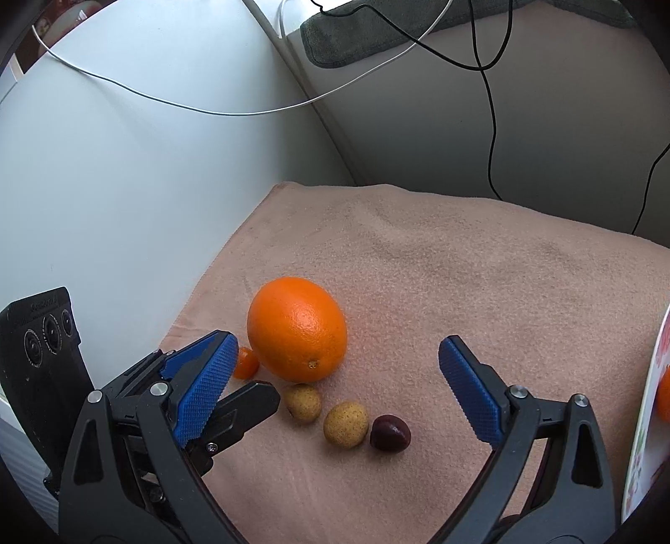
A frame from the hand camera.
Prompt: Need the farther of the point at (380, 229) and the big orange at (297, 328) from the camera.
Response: the point at (380, 229)

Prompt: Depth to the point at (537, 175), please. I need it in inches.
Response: 9 in

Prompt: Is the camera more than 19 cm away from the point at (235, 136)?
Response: yes

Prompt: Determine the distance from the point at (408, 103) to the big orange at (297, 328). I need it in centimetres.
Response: 30 cm

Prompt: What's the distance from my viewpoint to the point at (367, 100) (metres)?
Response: 0.31 m

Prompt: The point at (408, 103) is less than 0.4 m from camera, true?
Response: yes

